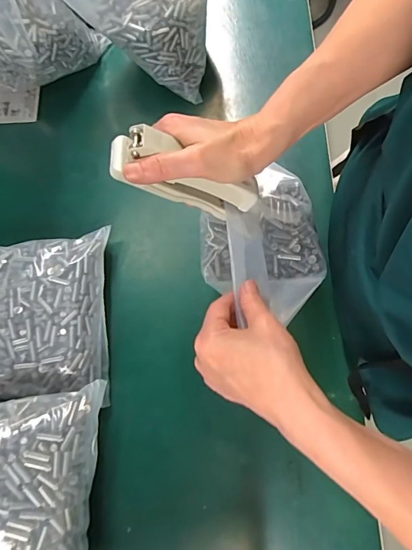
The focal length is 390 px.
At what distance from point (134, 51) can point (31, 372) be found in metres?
0.373

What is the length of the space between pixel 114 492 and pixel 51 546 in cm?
8.0

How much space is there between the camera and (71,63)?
0.514 meters

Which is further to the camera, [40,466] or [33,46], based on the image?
[33,46]

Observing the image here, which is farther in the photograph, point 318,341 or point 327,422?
point 318,341

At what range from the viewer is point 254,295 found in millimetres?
310

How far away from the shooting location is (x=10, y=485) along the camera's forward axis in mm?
348

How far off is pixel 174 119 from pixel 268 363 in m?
0.190

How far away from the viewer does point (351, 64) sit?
0.261 meters

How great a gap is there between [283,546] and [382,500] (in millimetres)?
225

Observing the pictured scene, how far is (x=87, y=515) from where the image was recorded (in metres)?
0.385

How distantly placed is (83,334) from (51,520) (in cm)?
15.7

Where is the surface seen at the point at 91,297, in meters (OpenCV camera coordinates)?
(-0.118, 0.022, 0.442)

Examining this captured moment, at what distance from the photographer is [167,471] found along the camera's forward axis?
42.3 cm

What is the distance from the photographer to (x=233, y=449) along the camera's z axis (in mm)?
415

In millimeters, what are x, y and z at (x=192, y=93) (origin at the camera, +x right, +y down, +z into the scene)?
(-15, -240, 509)

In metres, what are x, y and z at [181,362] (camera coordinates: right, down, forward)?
(-0.024, 0.097, 0.460)

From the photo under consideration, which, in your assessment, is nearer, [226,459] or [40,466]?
[40,466]

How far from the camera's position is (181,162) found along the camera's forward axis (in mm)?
273

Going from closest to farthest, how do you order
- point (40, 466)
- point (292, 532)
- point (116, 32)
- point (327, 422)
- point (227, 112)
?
point (327, 422) → point (40, 466) → point (292, 532) → point (116, 32) → point (227, 112)

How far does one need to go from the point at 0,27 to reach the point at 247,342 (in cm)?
44.5

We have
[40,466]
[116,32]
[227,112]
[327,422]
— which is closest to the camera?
[327,422]

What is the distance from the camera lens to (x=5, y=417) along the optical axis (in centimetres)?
37.1
